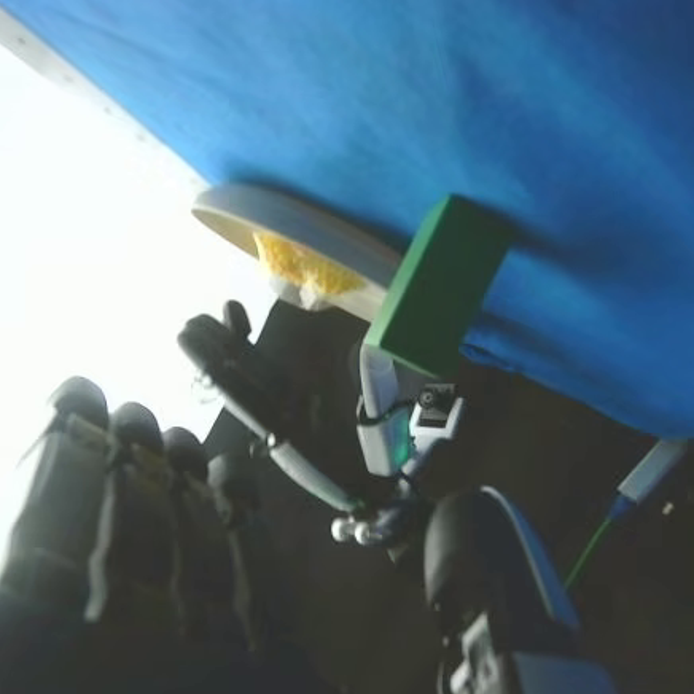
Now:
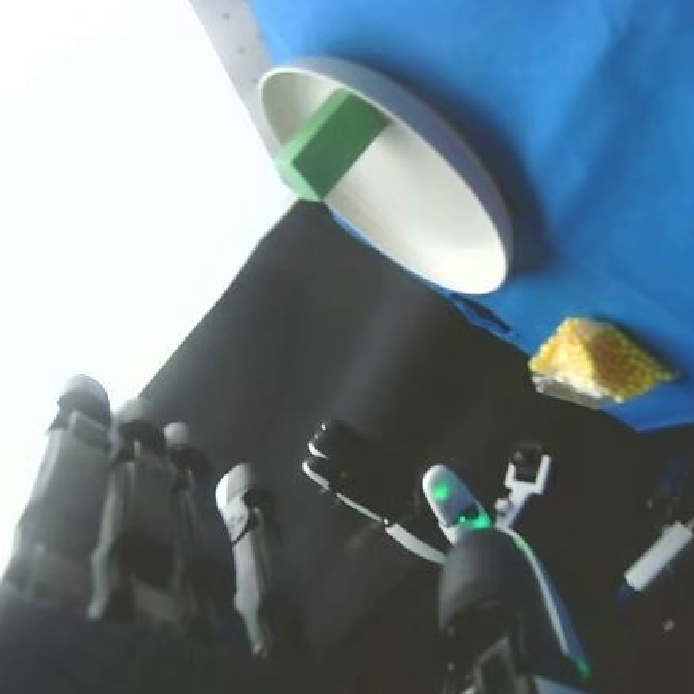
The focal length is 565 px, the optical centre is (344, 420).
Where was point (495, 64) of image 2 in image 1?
[347, 182]
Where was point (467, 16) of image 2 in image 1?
[302, 153]
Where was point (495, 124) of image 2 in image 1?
[379, 221]
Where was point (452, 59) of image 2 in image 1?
[315, 179]
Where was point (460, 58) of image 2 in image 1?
[320, 178]
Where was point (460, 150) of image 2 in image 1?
[356, 247]
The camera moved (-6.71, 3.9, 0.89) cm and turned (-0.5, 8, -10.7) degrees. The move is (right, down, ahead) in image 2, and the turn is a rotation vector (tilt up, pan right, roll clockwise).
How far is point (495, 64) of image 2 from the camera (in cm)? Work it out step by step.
Match in image 1: (347, 182)
Lens distortion: too large to triangulate
Depth by eye ≈ 19.8 cm
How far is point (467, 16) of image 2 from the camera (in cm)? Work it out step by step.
Match in image 1: (302, 153)
Lens distortion: too large to triangulate
Depth by eye ≈ 18.7 cm
